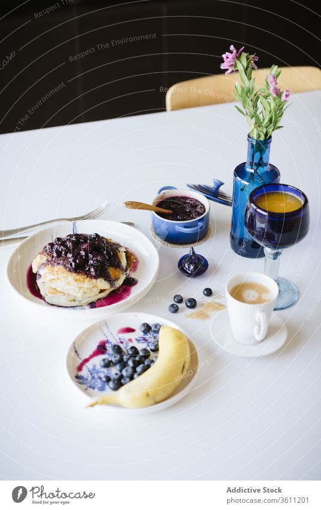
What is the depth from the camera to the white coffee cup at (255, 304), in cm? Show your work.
Opposite edges: (251, 273), (251, 345)
Actual size across the line of sight: about 13.8 cm
Size in the image = 345 - 273 = 72 px
Focal length: about 540 px
Depth = focal length * actual size / size in the image = 540 * 13.8 / 72 = 103.5 cm
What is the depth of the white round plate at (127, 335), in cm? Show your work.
Opposite edges: (66, 360), (198, 360)
Actual size across the line of sight: about 25.3 cm
Size in the image = 198 - 66 = 132 px
Depth = focal length * actual size / size in the image = 540 * 25.3 / 132 = 103.5 cm
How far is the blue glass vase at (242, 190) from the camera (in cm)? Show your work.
Opposite edges: (259, 140), (251, 258)
Actual size across the line of sight: about 26.6 cm
Size in the image = sqrt((259 - 251)^2 + (258 - 140)^2) = 118 px
Depth = focal length * actual size / size in the image = 540 * 26.6 / 118 = 121.7 cm
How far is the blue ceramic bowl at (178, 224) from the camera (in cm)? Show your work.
Opposite edges: (151, 216), (209, 216)
Actual size across the line of sight: about 14.3 cm
Size in the image = 209 - 151 = 58 px
Depth = focal length * actual size / size in the image = 540 * 14.3 / 58 = 133.1 cm
